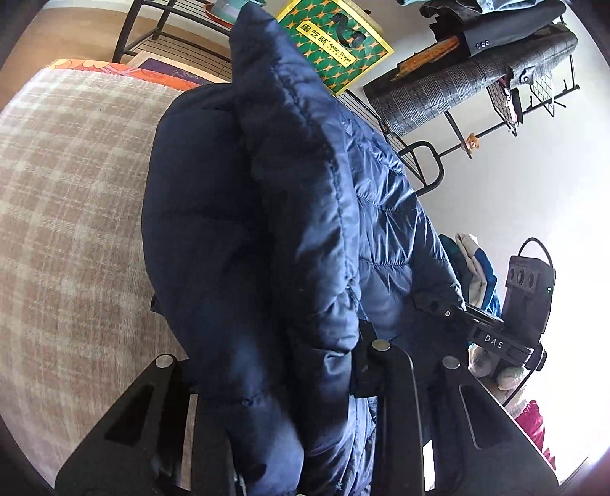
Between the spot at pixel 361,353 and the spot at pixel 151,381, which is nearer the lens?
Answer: The spot at pixel 151,381 is nearer.
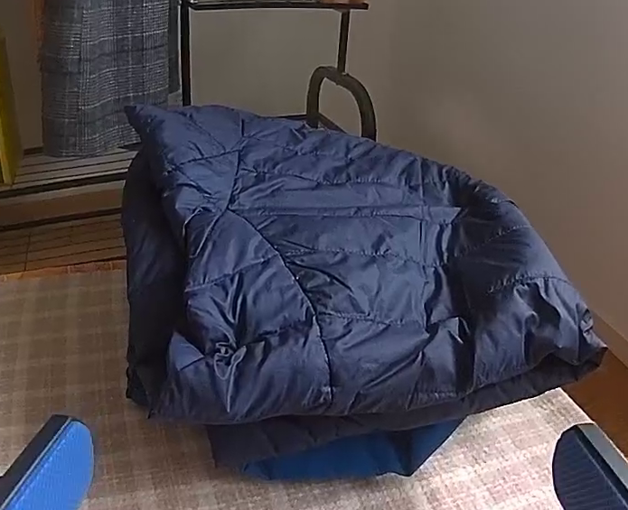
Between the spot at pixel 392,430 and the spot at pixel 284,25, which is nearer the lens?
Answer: The spot at pixel 392,430 is nearer.
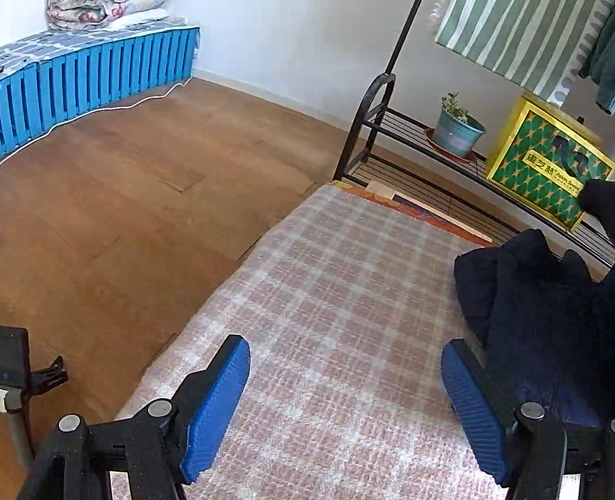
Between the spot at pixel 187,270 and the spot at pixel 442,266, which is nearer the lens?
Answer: The spot at pixel 442,266 is nearer.
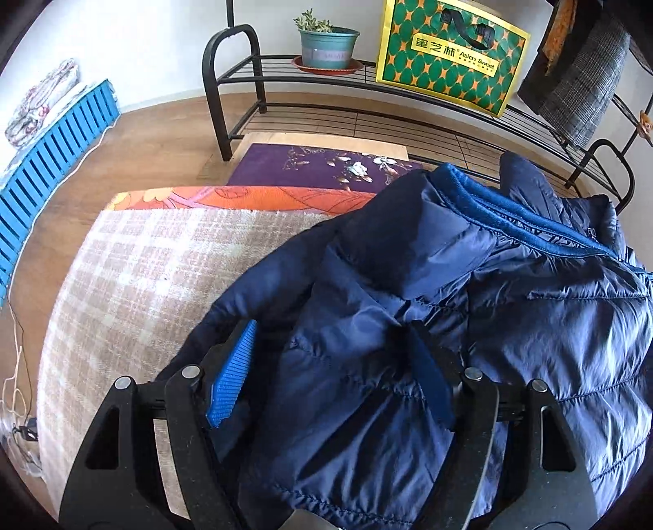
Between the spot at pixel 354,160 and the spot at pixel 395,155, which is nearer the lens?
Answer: The spot at pixel 354,160 is nearer.
